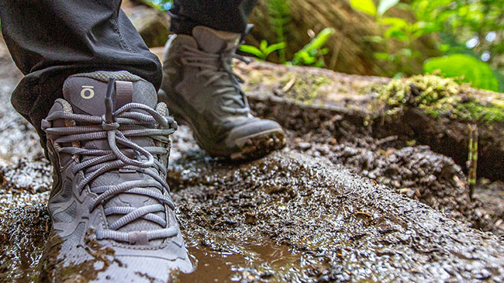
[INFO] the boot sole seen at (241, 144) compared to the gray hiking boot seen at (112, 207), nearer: the gray hiking boot
